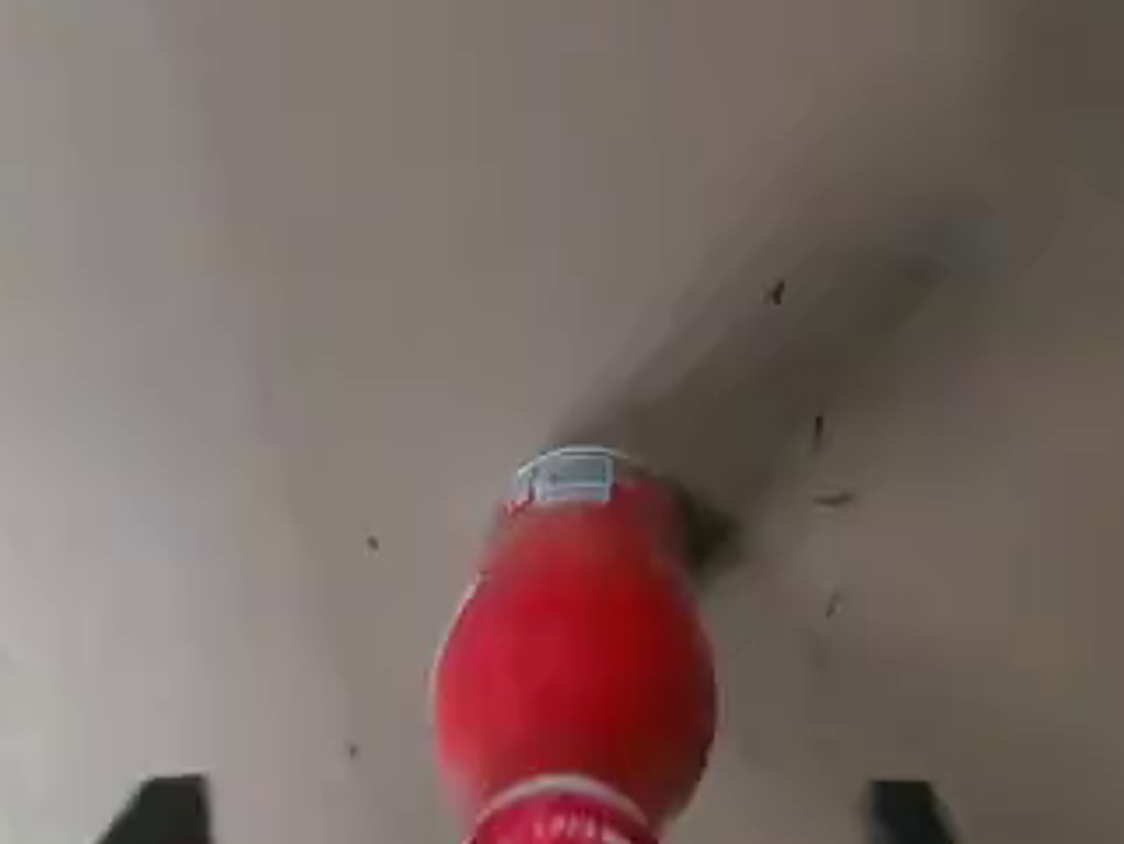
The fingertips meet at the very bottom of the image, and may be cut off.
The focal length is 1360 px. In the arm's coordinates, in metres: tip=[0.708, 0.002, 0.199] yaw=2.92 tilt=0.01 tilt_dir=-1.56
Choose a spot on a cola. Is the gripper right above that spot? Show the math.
Cola: at (572, 740)
Spot straight below the gripper: (573, 620)
Gap right in the picture ≈ 0.001 m
Gap up in the picture ≈ -0.011 m
Picture right, in the arm's axes = (cos(yaw), sin(yaw)) = (cos(2.92), sin(2.92)) = (-0.976, 0.220)
Picture up, in the arm's axes = (-sin(yaw), cos(yaw)) = (-0.220, -0.976)
Move = gap right × picture right + gap up × picture up = 0.001 × (-0.976, 0.220) + (-0.011) × (-0.220, -0.976) = (0.001, 0.011) m
Target = tip + move = (0.708, 0.002) + (0.001, 0.011) = (0.709, 0.013) m
Distance to move = √(0.001² + 0.011²) = 0.011 m
Lined up (within 0.02 m)? 0.011 < 0.02, so yes
